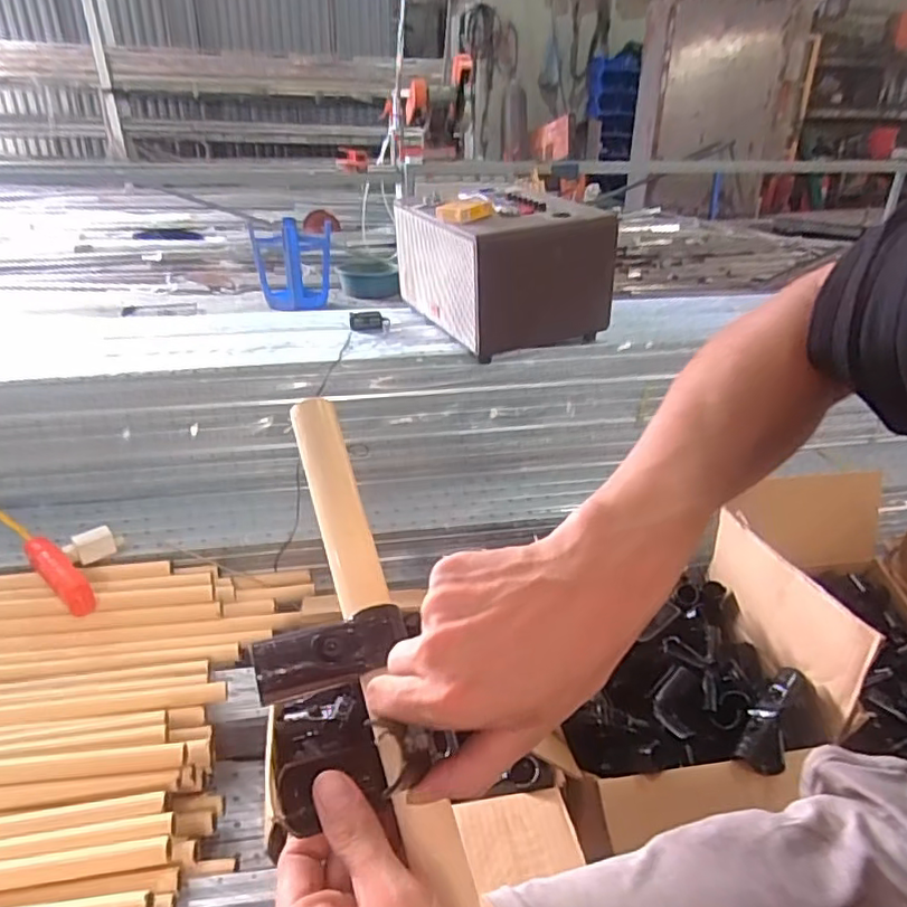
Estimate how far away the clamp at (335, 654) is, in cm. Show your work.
Opposite edges: (254, 675), (421, 627)
True size ~ 9.0 cm
Size in pixels = sqrt((421 - 254)**2 + (675 - 627)**2) = 174 px
Focal length ~ 670 px
Depth = focal length * true size / size in pixels = 670 * 9.0 / 174 = 34.7 cm
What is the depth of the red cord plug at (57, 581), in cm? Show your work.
Opposite edges: (30, 538), (93, 612)
True size ~ 15.1 cm
Size in pixels = sqrt((93 - 30)**2 + (612 - 538)**2) = 97 px
Depth = focal length * true size / size in pixels = 670 * 15.1 / 97 = 104.3 cm
